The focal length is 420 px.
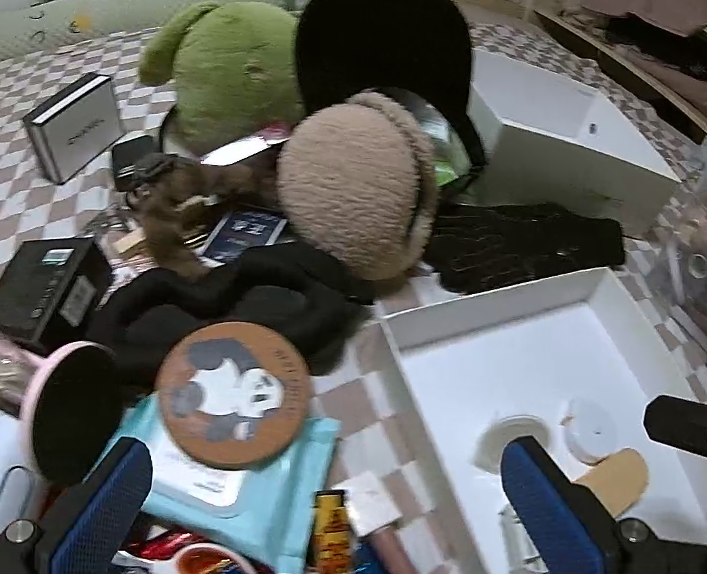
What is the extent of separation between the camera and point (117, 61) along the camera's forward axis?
2.059 ft

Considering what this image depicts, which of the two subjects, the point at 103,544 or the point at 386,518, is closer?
the point at 103,544

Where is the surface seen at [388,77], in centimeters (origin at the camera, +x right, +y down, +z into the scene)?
(3.6, -20.3, 36.9)

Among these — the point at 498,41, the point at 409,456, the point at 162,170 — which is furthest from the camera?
the point at 498,41

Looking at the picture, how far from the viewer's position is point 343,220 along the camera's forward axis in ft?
1.03

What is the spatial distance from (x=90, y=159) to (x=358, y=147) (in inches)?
14.16

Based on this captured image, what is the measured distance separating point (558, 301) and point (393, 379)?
0.684ft

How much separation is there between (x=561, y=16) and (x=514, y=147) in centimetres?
124.5

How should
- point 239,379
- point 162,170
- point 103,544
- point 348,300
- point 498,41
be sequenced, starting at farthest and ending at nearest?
point 498,41 > point 162,170 > point 348,300 > point 239,379 > point 103,544

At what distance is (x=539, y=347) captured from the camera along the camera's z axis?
0.36 meters

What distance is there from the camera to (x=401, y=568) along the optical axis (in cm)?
21.4

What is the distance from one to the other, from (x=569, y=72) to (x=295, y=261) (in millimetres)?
1060

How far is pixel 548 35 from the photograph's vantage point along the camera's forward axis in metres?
1.15

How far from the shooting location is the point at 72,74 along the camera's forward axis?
588 millimetres

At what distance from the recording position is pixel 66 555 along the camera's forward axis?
55 millimetres

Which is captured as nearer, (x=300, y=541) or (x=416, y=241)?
(x=300, y=541)

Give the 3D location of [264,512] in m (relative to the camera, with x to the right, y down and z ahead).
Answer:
(-0.050, 0.129, 0.212)

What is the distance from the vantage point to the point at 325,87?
312 millimetres

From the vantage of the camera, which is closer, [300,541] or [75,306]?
[300,541]

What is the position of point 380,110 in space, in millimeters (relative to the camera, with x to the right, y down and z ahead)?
(24, -146, 325)

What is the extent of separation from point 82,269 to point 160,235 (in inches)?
2.75

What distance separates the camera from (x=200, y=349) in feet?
0.83

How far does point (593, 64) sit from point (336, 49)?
110.7 centimetres
